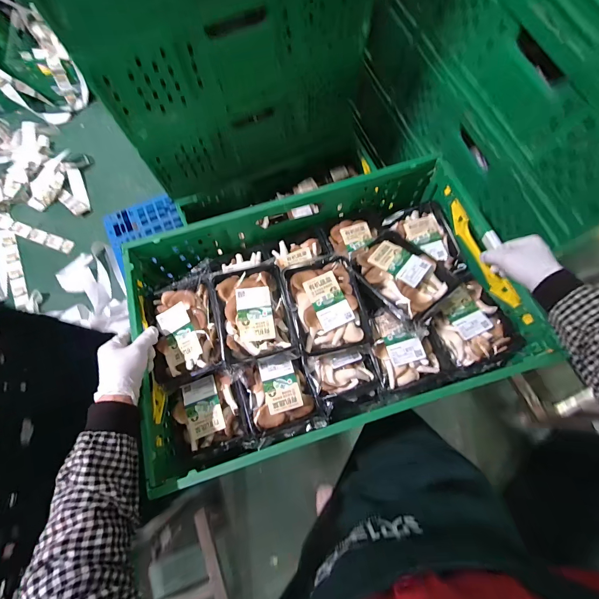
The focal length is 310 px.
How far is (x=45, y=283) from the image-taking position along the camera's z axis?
4.797 feet

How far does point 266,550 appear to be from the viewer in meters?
1.136

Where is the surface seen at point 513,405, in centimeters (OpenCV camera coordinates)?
(79.6, 39.7, 117.4)

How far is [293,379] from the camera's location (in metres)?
0.533

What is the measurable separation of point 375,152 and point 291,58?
50.4cm

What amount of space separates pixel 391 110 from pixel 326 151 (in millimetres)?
234

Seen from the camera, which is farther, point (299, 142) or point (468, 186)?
point (299, 142)

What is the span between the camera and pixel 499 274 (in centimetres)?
51.2

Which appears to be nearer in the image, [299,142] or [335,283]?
[335,283]

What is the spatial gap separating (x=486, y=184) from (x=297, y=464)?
1144 mm

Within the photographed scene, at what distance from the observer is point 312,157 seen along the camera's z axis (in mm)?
988

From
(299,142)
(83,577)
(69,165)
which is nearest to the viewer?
(83,577)

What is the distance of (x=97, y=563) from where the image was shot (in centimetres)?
30.1

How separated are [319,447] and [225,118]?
1.166 meters

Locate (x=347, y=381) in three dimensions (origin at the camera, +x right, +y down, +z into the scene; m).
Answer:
(0.082, 0.140, 0.538)

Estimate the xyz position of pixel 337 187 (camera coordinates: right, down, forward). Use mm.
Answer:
(72, -214, 600)

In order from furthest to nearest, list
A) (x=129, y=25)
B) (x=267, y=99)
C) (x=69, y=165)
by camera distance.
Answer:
1. (x=69, y=165)
2. (x=267, y=99)
3. (x=129, y=25)

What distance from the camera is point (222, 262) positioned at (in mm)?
636

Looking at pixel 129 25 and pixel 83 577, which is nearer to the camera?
pixel 83 577

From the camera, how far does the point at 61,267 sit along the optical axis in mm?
1491

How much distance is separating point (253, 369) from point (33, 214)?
1.646 meters

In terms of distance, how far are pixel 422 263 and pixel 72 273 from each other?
5.079 feet

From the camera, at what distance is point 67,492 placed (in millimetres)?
337
